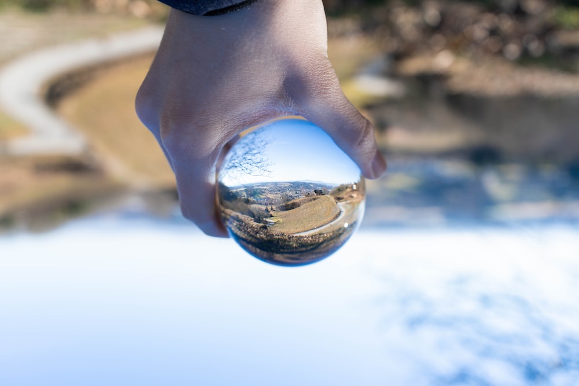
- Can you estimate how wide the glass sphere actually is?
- 2.8 inches wide.
